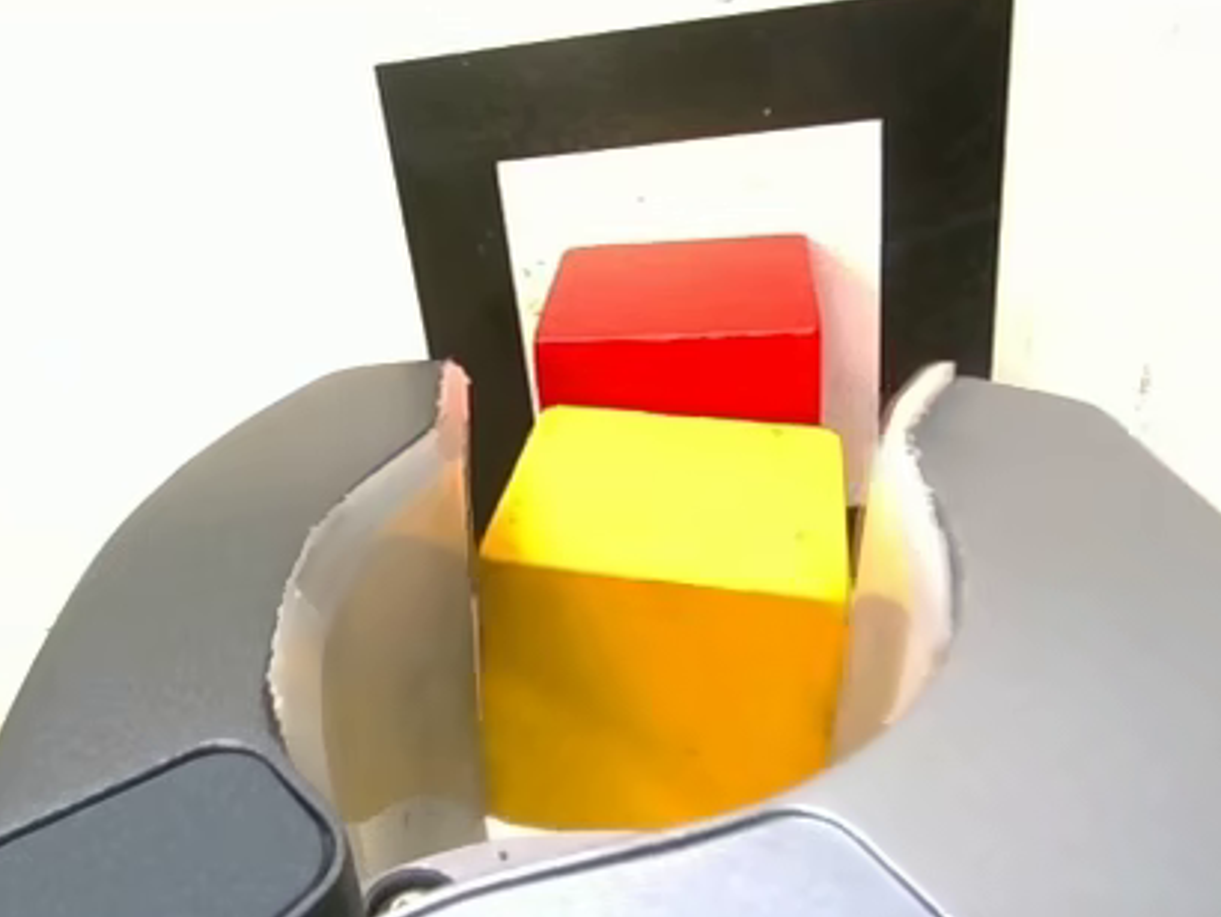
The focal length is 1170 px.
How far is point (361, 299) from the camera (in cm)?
21.3
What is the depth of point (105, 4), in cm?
19.4
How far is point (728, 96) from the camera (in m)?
0.182
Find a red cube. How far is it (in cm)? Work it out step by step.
Location: (695, 326)
Edges: (537, 330), (820, 330)
Apparent size = 820 - 537 = 283 px
True size ≈ 4.0 cm
Distance = focal length · true size / apparent size = 1170 · 4.0 / 283 = 16.5 cm
